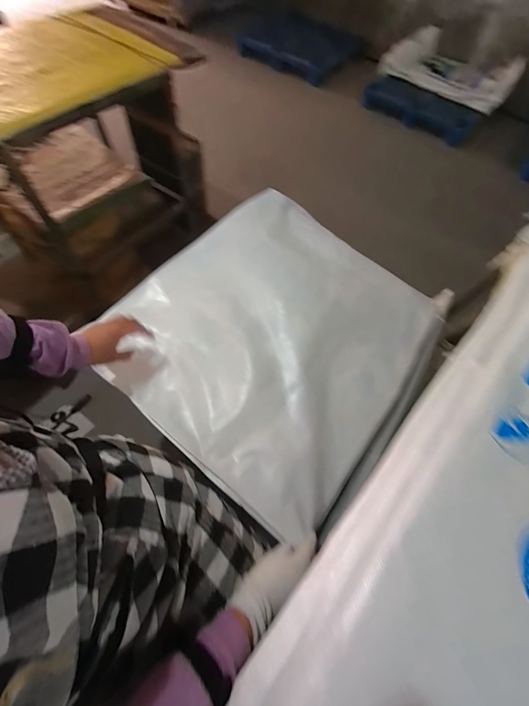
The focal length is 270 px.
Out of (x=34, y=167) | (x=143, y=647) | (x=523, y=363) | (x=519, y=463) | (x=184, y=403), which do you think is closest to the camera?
(x=143, y=647)

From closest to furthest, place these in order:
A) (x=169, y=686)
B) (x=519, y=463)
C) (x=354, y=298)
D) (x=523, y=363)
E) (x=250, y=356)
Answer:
(x=169, y=686), (x=519, y=463), (x=523, y=363), (x=250, y=356), (x=354, y=298)

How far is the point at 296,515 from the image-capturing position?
0.495 m

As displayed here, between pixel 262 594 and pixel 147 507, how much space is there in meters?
0.205

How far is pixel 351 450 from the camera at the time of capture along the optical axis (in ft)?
1.930

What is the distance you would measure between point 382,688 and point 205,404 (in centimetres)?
45.4

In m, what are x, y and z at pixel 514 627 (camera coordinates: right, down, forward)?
(0.265, 0.291, 0.291)

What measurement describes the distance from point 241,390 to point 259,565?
30.7 cm

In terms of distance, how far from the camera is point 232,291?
2.259 feet

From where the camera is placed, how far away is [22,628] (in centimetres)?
15.6

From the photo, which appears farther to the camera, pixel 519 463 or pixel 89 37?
pixel 89 37

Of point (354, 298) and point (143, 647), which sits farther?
point (354, 298)

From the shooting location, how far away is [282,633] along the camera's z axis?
0.299 m

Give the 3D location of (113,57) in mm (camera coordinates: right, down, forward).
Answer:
(-462, -901, 839)

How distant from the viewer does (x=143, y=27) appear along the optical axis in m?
1.057

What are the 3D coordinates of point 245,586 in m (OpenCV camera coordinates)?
(-0.027, 0.332, 0.390)

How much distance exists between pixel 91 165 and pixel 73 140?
0.173 m

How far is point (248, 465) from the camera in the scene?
52.7 cm

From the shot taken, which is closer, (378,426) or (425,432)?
(425,432)

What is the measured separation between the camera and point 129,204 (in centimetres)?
121.8

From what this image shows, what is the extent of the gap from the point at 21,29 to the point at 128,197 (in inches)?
19.76

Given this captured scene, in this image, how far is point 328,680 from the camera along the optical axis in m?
0.265

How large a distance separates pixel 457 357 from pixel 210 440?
470 millimetres
